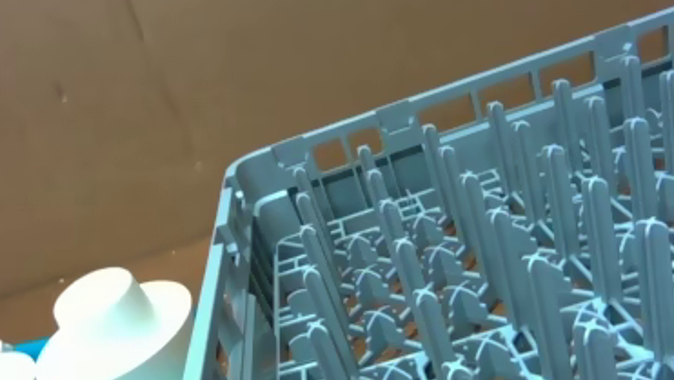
Checking the whitish bowl located at x=122, y=373 against the grey plastic dish rack located at x=542, y=260, the farther from the camera turns out to be the whitish bowl.
As the crow flies, the whitish bowl located at x=122, y=373 to the white cup located at x=99, y=300 is 53 millimetres.
The distance from the camera to pixel x=409, y=366 is 334 millimetres.
